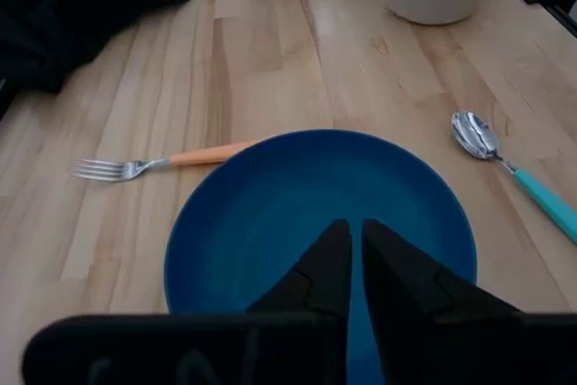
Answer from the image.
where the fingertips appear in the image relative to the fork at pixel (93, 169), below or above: Below
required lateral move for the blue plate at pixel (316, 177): Left
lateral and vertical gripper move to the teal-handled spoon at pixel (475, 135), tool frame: 13.3 cm right, then 3.3 cm down
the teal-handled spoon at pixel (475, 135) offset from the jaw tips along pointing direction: 25.8 cm
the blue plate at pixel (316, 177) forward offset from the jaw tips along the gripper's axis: 20.7 cm
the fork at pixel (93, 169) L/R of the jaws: Left
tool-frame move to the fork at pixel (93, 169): 23.6 cm left, then 6.6 cm down, then 25.3 cm forward
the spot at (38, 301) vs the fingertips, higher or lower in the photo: Lower
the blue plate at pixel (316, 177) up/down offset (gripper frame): 5.6 cm down
